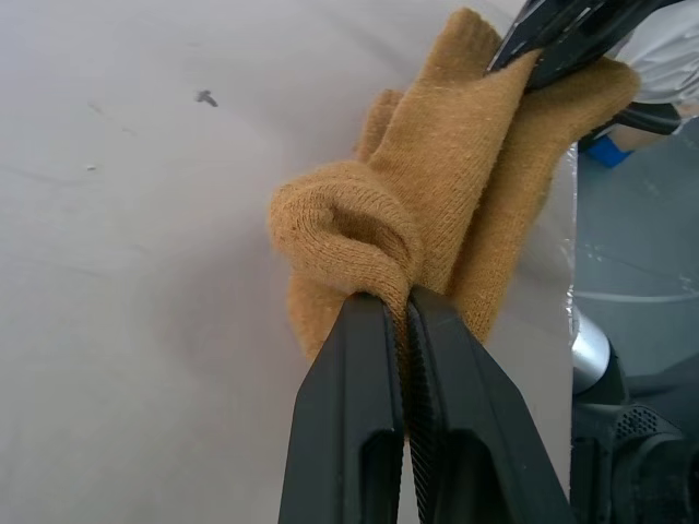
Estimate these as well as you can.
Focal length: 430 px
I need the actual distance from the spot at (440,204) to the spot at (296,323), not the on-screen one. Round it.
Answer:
0.05 meters
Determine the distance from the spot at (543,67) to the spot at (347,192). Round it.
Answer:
0.10 meters
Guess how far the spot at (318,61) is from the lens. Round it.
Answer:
0.19 meters
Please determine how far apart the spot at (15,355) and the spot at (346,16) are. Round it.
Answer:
0.20 meters
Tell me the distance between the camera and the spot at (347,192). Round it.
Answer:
0.09 meters
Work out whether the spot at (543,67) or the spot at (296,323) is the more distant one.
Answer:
the spot at (543,67)
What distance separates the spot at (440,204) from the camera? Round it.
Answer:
0.11 meters
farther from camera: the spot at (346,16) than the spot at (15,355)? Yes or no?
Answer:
yes
